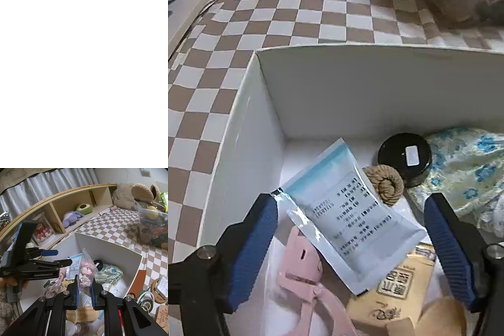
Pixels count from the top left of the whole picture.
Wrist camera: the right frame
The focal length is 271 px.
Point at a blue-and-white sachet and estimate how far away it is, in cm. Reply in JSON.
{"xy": [351, 215], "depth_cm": 18.2}
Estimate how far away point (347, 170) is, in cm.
19.5
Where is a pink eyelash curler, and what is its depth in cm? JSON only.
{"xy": [307, 302], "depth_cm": 15.7}
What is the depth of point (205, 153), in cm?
26.1
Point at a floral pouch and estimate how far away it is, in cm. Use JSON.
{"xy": [474, 166], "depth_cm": 22.4}
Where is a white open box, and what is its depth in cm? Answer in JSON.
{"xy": [408, 74], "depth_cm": 19.8}
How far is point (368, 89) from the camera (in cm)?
21.2
